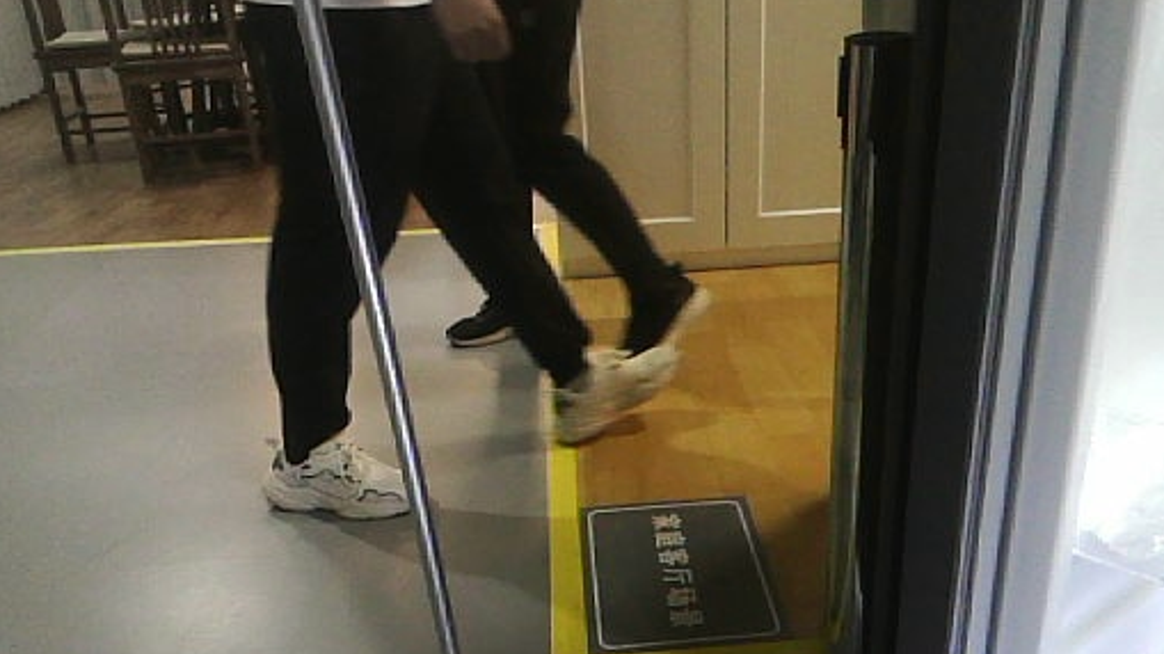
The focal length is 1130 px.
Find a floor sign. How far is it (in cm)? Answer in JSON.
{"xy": [678, 572], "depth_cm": 188.8}
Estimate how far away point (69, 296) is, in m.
3.320
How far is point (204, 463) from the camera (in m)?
2.319
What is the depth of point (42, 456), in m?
2.402
